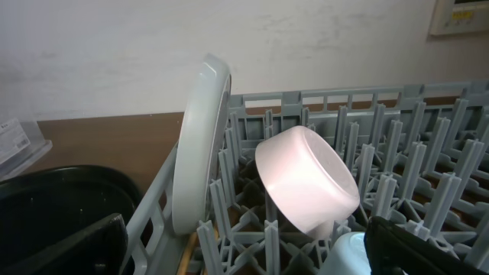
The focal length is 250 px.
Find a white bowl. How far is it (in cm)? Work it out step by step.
Pixel: (306, 179)
Edges: (275, 136), (336, 220)
Size in the image = √((336 - 275)² + (220 - 136)²) = 104 px
True size ≈ 9.7 cm
Distance = focal length · true size / size in the image = 250 · 9.7 / 104 = 23.3 cm
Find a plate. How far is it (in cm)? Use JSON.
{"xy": [200, 145], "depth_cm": 20.0}
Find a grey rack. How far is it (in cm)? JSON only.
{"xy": [397, 114], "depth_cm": 40.4}
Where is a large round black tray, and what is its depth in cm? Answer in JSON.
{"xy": [53, 199], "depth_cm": 39.0}
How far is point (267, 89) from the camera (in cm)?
61.6
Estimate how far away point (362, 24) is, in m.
0.528
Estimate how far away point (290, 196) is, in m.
0.213
